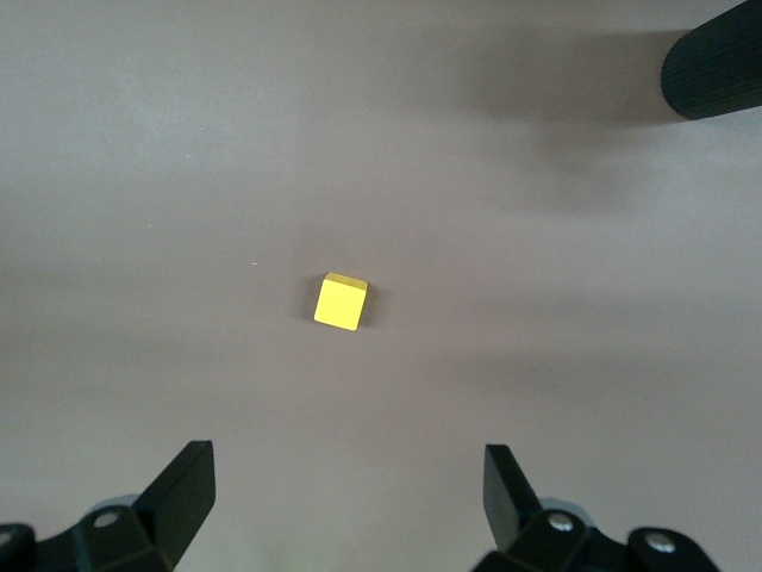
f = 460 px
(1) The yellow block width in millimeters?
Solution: 50 millimeters
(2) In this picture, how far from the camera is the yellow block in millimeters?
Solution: 514 millimeters
